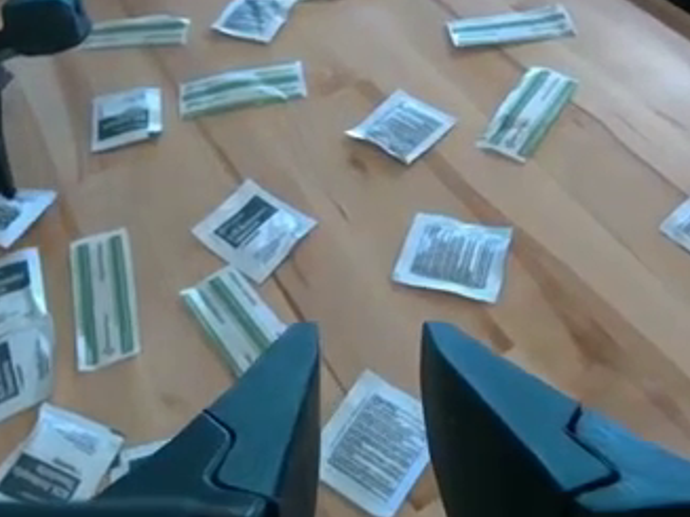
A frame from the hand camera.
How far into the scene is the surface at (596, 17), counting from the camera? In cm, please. 50.4 cm
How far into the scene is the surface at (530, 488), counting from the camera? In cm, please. 6.9 cm
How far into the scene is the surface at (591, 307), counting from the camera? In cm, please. 36.1 cm
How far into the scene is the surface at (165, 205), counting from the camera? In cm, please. 42.3 cm
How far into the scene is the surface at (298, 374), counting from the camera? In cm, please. 8.5 cm
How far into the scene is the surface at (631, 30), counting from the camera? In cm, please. 49.3 cm
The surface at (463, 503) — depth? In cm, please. 8.8 cm
